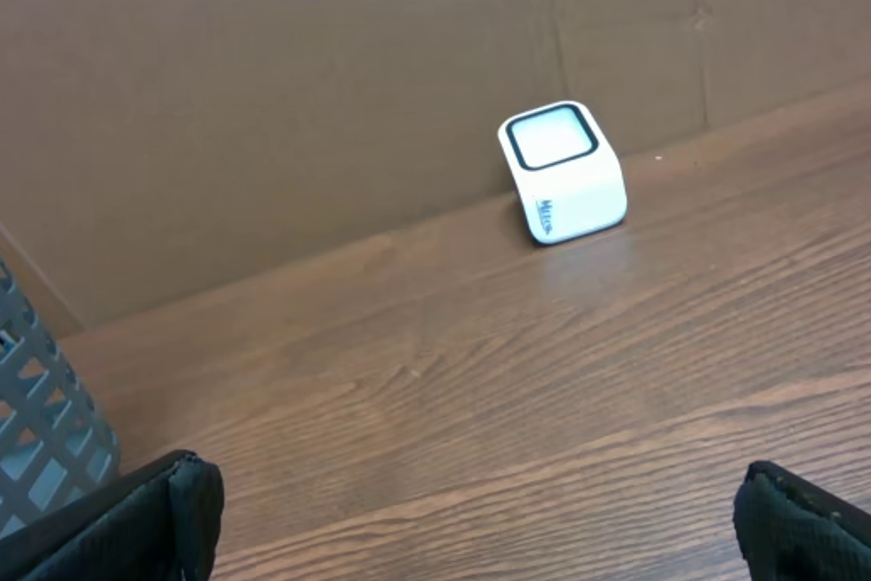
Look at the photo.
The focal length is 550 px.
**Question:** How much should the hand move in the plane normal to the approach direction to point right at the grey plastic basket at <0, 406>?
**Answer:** The sideways and vertical offset from the gripper's axis to the grey plastic basket at <0, 406> is 23.4cm to the left and 9.7cm down.

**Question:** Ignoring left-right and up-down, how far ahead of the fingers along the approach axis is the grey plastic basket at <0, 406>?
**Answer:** Approximately 14.4cm.

